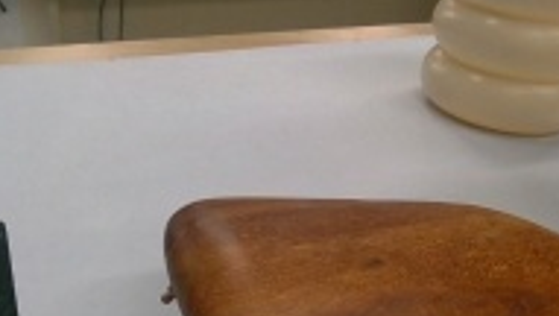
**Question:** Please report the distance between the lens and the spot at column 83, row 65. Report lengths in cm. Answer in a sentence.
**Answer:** In camera coordinates, the spot at column 83, row 65 has a depth of 42.0 cm.

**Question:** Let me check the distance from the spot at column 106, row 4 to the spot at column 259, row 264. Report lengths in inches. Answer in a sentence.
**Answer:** The real-world distance between the spot at column 106, row 4 and the spot at column 259, row 264 is approximately 60.5 in.

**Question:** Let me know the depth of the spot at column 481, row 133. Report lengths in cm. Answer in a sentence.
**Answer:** Relative to the camera, the spot at column 481, row 133 sits at a depth of 38.2 cm.

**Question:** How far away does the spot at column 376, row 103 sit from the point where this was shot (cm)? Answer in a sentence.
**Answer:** The spot at column 376, row 103 is at a depth of 40.8 cm.

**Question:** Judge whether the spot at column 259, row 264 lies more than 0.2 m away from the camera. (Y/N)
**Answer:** N

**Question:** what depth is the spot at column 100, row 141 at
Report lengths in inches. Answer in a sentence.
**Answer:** The camera is separated from the spot at column 100, row 141 by 12.7 in.

